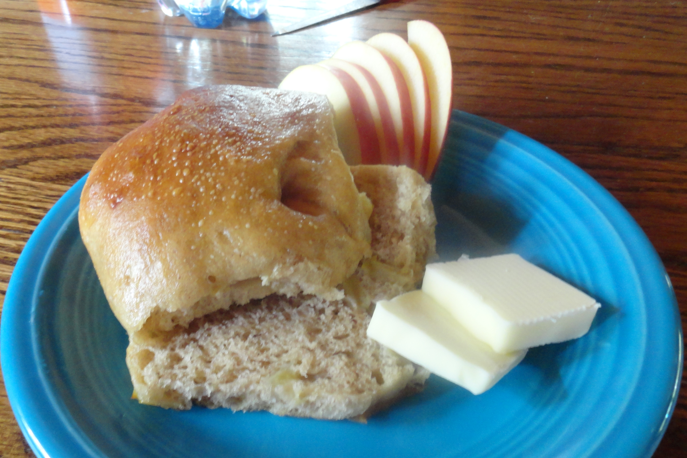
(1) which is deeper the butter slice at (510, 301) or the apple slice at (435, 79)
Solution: the apple slice
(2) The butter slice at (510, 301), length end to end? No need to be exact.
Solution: roughly 5 cm
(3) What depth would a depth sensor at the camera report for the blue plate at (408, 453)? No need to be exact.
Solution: roughly 17 cm
